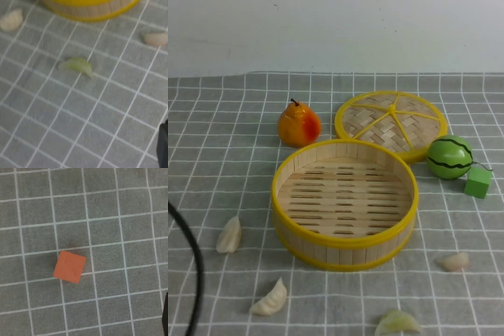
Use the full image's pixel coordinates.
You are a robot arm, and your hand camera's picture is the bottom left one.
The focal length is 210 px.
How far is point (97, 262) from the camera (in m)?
0.314
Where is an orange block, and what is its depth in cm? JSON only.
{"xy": [69, 266], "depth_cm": 27.7}
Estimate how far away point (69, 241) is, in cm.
31.1
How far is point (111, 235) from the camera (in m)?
0.316
